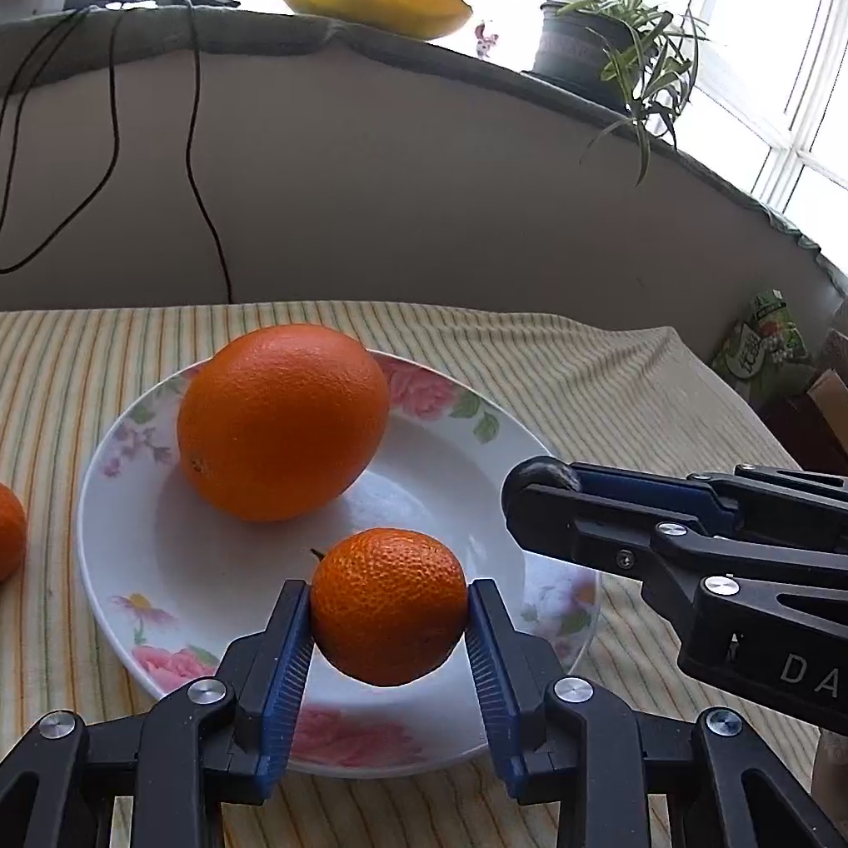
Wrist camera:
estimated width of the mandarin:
3.5 centimeters
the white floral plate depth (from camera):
14.6 centimeters
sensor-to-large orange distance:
14.8 centimeters
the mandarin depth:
10.2 centimeters
